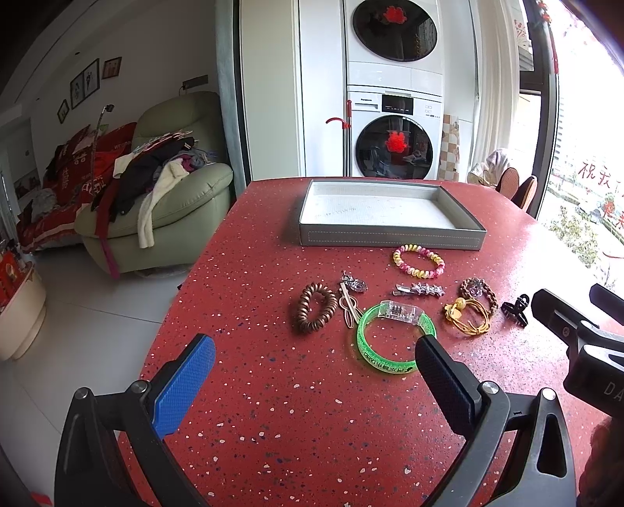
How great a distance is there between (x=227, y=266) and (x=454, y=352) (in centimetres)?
29.4

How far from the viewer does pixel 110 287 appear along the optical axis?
1.099m

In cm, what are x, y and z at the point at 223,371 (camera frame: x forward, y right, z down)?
(19.1, -8.2, 9.4)

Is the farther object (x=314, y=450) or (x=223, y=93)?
(x=223, y=93)

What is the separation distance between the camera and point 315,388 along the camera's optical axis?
0.177 meters

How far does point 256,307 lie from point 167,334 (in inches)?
4.22

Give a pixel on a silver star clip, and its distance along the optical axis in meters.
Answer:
(419, 289), 0.249 meters

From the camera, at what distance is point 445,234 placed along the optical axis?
310 millimetres

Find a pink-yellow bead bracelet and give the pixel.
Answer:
(418, 261)

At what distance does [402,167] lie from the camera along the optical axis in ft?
4.393

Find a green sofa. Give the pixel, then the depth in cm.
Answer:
(171, 210), 88.9 cm

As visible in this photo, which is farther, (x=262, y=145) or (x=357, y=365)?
(x=262, y=145)

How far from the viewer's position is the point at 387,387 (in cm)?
17.2

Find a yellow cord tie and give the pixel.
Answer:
[468,319]

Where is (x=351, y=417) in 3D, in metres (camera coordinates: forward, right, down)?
(0.154, 0.028, 0.113)

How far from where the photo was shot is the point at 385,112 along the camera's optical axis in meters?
1.145

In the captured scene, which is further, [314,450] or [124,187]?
[124,187]

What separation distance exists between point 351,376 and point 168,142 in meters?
1.356

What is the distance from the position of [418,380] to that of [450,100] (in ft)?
5.807

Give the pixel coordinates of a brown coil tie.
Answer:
(315,307)

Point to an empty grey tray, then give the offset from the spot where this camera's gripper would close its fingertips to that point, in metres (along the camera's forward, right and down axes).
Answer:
(390, 236), offset (0.189, 0.104, -0.077)

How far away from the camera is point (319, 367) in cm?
19.2

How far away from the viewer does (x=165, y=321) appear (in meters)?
0.234
